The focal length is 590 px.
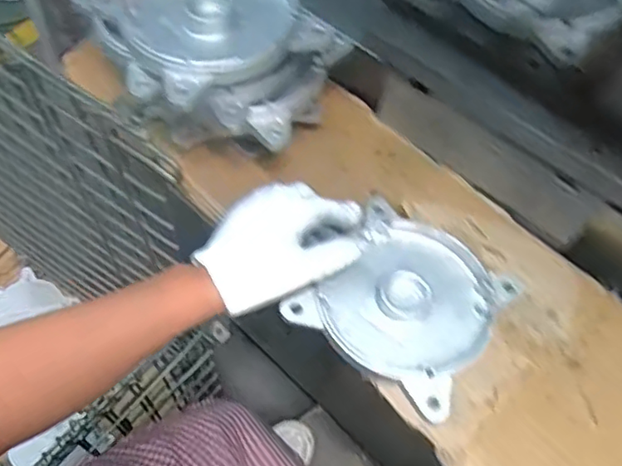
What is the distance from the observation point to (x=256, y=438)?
0.610 meters

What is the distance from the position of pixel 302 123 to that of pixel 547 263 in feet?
0.823

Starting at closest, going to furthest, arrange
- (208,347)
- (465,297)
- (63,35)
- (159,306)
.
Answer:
(159,306), (465,297), (63,35), (208,347)

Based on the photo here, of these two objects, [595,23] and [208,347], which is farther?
[208,347]

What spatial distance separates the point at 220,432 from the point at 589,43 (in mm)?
477

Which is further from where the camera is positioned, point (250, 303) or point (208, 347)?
point (208, 347)

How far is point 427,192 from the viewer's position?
1.898ft

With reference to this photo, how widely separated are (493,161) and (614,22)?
0.443 ft

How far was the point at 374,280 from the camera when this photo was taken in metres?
0.505

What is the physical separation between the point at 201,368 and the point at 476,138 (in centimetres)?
56.6

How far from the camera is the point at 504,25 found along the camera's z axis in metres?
0.523

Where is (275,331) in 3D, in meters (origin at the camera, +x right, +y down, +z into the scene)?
(-0.082, 0.210, 1.243)

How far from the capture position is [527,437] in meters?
0.461

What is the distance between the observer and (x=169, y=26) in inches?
19.37

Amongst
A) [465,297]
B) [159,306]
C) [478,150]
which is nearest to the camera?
[159,306]

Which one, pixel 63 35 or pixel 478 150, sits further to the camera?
pixel 63 35

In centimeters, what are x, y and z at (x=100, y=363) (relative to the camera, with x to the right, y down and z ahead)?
(-15.5, 9.6, 41.0)

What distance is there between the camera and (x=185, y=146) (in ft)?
1.799

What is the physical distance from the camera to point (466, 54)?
53.6 centimetres

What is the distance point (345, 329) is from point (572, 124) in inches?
9.44

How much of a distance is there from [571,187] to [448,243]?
0.104 meters

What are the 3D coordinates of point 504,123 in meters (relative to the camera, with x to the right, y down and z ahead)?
(0.157, -0.090, 0.540)

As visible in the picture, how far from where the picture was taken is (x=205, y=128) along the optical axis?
1.773 feet
